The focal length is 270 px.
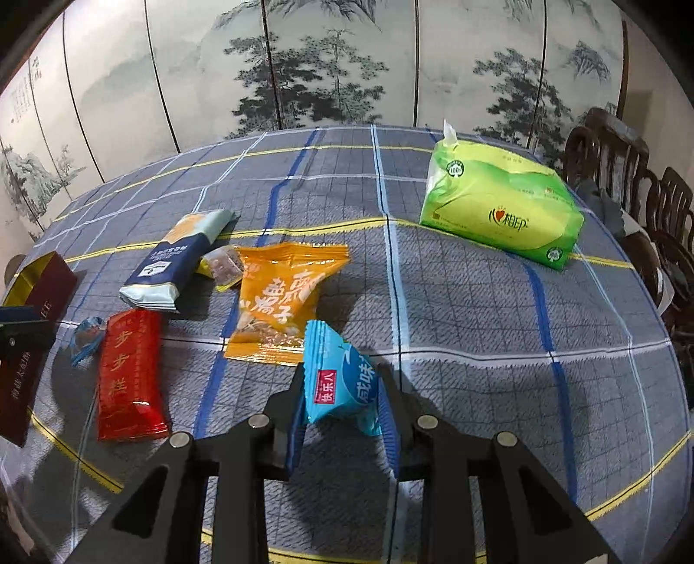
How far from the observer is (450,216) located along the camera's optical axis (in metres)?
0.184

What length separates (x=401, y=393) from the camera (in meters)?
0.096

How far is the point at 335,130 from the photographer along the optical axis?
406 mm

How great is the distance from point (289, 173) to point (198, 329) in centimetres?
22.2

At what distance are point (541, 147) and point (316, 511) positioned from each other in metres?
1.300

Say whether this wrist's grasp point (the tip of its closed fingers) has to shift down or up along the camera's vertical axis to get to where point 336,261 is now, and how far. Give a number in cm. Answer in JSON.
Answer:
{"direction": "up", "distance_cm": 5.7}

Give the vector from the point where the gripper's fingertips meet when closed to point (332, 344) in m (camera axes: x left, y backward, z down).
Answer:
(0.005, 0.025, -0.019)

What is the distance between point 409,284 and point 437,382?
69 mm

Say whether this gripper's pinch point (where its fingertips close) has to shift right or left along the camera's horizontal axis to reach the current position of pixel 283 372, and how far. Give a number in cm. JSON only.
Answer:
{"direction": "left", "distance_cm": 3.2}

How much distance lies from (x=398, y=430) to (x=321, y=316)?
9.3 cm

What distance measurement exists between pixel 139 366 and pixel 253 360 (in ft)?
0.252

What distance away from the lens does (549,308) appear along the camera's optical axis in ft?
0.478

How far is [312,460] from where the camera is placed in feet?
0.347

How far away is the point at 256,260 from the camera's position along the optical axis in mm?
146

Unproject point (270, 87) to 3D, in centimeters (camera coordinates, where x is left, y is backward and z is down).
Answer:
(24.5, -67.4, -72.9)

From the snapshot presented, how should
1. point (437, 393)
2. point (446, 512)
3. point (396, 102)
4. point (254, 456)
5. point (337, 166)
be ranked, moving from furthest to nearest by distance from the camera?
point (396, 102), point (337, 166), point (437, 393), point (254, 456), point (446, 512)

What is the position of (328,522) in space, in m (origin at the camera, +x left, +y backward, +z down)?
(0.006, -0.087, 0.097)

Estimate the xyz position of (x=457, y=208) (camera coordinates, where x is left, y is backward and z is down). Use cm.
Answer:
(-8.5, -17.6, -6.8)

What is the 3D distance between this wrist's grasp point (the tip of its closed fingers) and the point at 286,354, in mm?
34

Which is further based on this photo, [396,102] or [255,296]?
[396,102]

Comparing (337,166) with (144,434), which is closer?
(144,434)

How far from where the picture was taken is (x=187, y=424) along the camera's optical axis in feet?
0.382

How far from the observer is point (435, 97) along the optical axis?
28.16 inches

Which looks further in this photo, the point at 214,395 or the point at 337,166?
the point at 337,166

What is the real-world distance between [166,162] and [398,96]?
2.565 ft

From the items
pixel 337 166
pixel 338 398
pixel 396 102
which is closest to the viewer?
pixel 338 398

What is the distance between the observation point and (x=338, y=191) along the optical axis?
0.253 metres
